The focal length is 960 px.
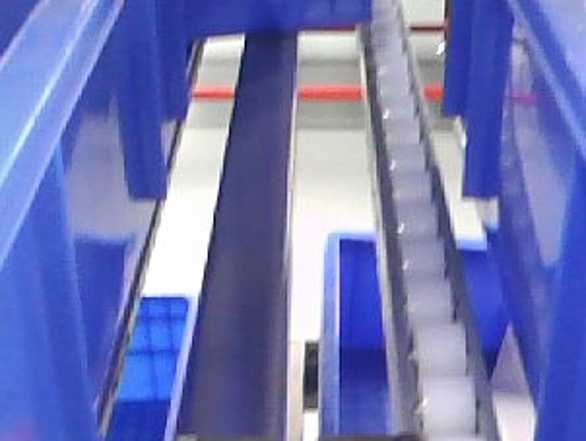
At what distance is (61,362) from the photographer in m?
0.304

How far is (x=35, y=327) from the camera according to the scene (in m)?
0.277

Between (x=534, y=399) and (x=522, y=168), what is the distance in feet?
0.311

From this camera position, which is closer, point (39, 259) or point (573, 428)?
point (39, 259)

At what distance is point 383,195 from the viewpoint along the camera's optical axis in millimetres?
577

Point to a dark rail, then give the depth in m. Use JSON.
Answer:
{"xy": [257, 237], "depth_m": 0.475}

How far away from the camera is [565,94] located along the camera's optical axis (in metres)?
0.269

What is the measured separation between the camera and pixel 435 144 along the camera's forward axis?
0.624 m

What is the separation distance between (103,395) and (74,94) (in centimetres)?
14.5

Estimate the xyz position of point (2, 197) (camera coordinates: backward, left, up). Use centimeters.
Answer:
(-21.2, 6.4, 0.5)

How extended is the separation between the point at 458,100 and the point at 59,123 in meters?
0.350

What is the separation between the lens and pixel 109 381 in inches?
15.34

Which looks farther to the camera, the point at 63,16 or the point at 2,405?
the point at 63,16

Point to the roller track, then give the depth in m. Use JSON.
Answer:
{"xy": [420, 237], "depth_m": 0.522}

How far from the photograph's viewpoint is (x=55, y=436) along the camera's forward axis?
1.019 feet

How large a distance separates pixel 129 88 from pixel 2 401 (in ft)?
0.654

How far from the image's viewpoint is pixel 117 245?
39.6 cm

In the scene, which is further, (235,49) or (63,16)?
(235,49)

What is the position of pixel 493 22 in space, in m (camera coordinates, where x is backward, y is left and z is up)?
(-0.440, -0.091, 0.090)
